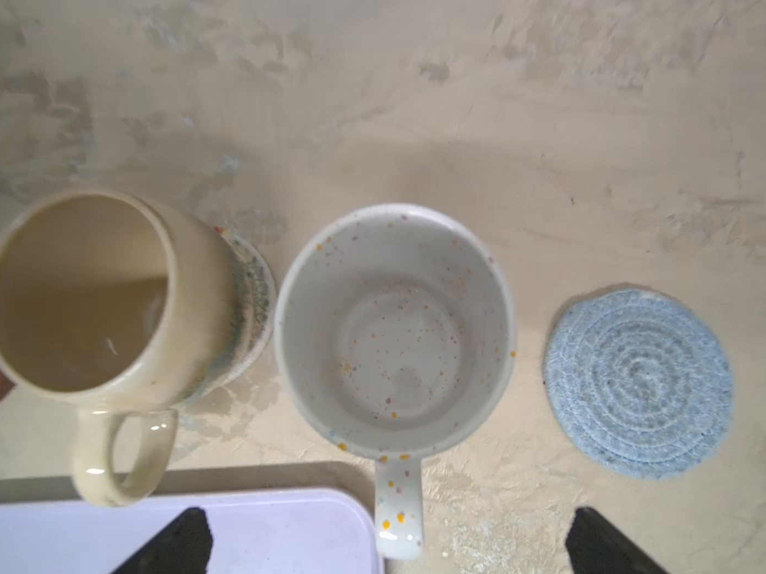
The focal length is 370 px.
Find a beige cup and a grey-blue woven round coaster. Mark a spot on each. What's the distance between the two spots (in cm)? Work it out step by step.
Beige cup: at (105, 285), depth ≈ 20.2 cm
Grey-blue woven round coaster: at (638, 372), depth ≈ 22.3 cm
Offset in the image plane ≈ 30.8 cm
Depth offset = 22.3 − 20.2 = 2.1 cm
Straight-line distance = √(offset in the image plane² + depth offset²) = √(30.8² + 2.1²) = 30.9 cm
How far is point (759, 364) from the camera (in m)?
0.23
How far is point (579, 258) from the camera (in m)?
0.24
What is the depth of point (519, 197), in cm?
25.1
